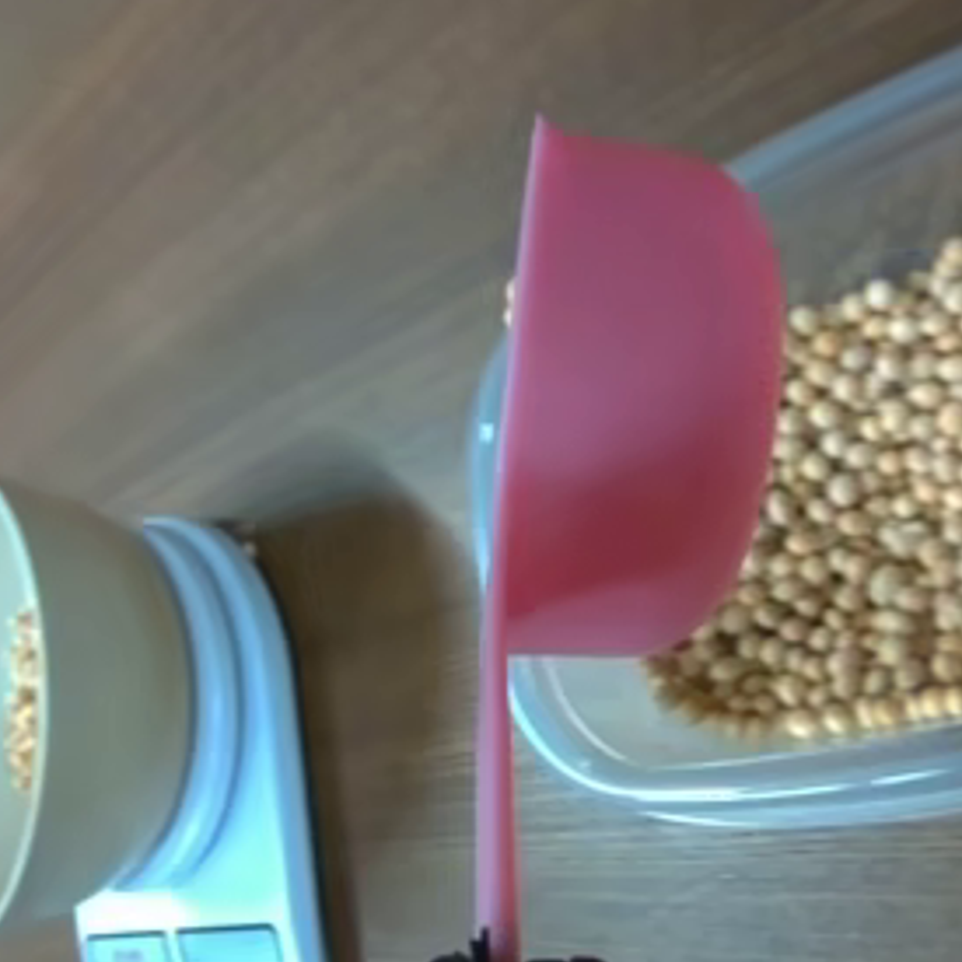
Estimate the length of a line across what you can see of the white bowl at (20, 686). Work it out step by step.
Physical size: about 13.6 cm
Endpoints: (20, 487), (20, 921)
Size in pixels = 921 - 487 = 434 px
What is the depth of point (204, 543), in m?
0.421
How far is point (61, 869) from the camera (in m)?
0.352
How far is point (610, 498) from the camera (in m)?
0.132
